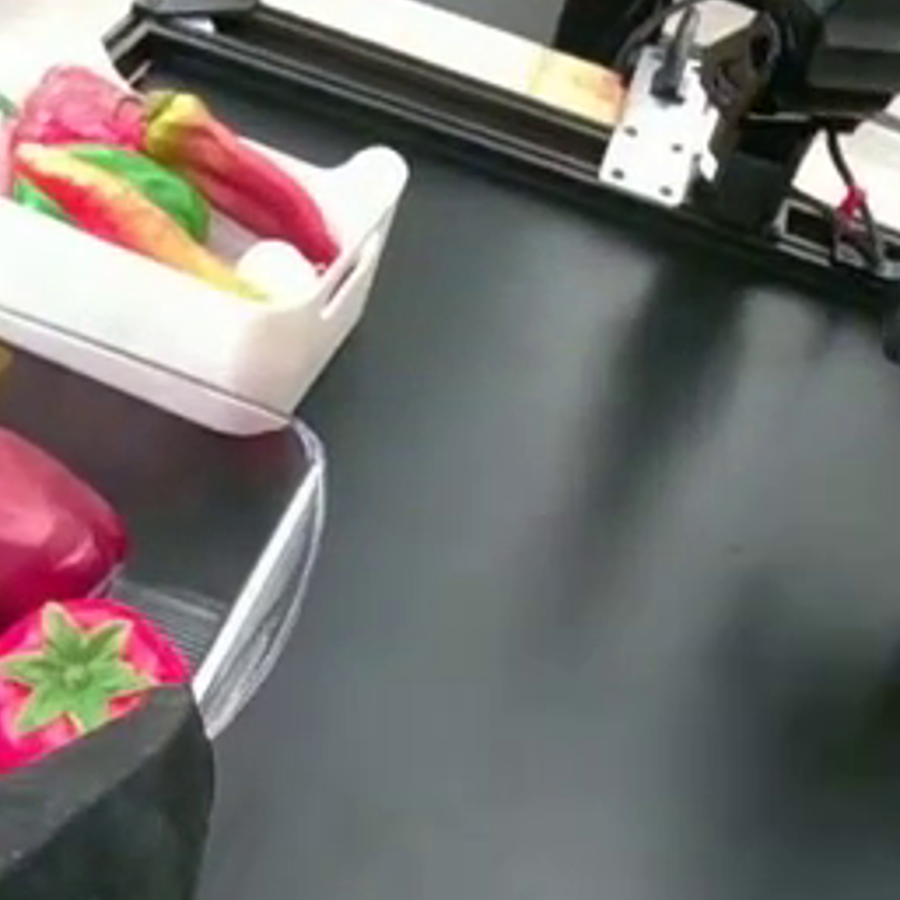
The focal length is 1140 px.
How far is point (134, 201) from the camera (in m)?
0.438
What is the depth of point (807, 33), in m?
0.593
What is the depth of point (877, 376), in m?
0.643
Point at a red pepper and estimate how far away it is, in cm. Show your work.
Location: (190, 141)
Edge pixels: (149, 105), (335, 254)
Apparent span = √((335 - 149)² + (254 - 105)²) = 238 px
True span ≈ 10.6 cm
Distance = focal length · true span / apparent span = 1140 · 10.6 / 238 = 50.8 cm
